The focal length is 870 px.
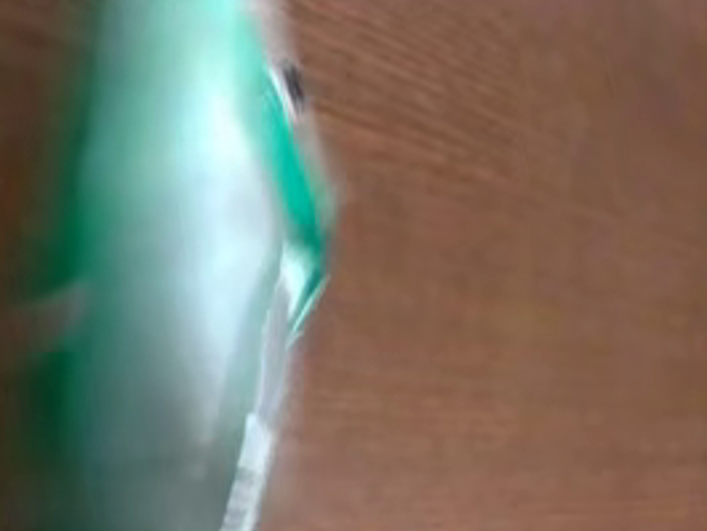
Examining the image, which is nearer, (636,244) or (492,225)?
(492,225)

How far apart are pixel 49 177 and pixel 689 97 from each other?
337 millimetres

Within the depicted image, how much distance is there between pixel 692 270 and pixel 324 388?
253 mm

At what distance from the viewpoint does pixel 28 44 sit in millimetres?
172

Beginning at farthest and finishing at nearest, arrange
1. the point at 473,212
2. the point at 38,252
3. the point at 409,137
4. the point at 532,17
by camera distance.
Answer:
the point at 532,17
the point at 473,212
the point at 409,137
the point at 38,252

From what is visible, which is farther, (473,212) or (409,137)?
(473,212)

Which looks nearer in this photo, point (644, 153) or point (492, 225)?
point (492, 225)

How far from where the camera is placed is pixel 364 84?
25.6 centimetres

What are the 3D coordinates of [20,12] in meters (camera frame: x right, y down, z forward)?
(-0.068, -0.052, 0.171)

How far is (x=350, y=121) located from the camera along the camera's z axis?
9.85 inches

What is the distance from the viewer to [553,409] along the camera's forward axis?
333 mm

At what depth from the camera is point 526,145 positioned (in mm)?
323

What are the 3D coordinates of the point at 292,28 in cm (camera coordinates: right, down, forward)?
(-1.7, -6.2, 23.3)

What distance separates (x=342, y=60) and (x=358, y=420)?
10.1 centimetres

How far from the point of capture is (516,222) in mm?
316

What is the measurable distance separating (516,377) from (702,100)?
0.203 meters

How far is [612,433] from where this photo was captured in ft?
1.212

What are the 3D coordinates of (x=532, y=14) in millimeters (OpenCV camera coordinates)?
(60, -87, 328)

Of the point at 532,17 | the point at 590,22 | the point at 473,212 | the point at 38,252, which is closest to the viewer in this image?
the point at 38,252

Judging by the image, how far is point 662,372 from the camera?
406 mm

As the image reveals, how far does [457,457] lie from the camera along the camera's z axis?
0.285 meters

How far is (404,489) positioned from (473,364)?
5.1cm

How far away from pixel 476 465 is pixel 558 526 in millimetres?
62
